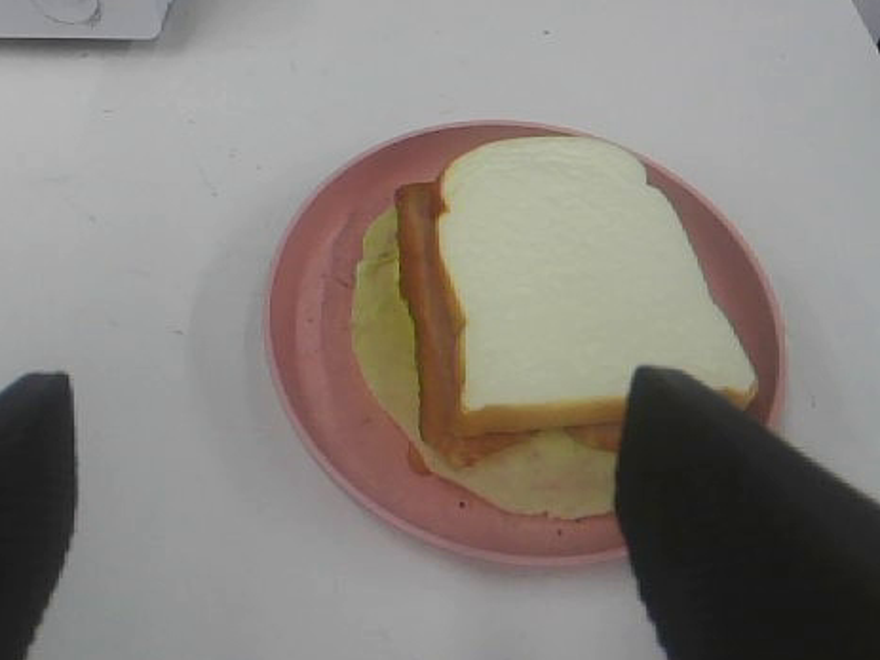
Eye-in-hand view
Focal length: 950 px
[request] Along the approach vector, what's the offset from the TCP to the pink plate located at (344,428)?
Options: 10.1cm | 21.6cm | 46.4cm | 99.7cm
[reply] 21.6cm
